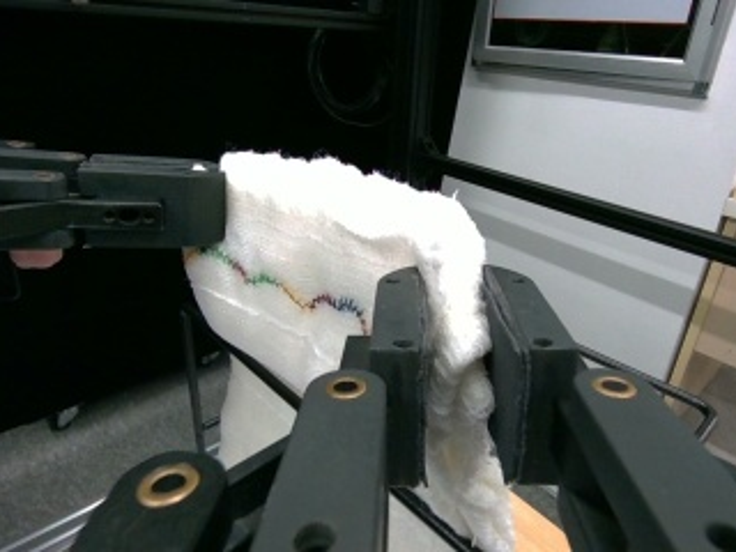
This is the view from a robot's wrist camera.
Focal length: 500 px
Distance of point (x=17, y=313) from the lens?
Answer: About 116.5 cm from the camera.
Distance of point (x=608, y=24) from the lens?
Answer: About 109.9 cm from the camera.
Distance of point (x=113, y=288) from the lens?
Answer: About 127.3 cm from the camera.
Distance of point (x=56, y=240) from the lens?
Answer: About 14.6 cm from the camera.
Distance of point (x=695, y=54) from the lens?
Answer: About 97.2 cm from the camera.
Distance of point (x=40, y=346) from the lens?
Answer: About 122.8 cm from the camera.
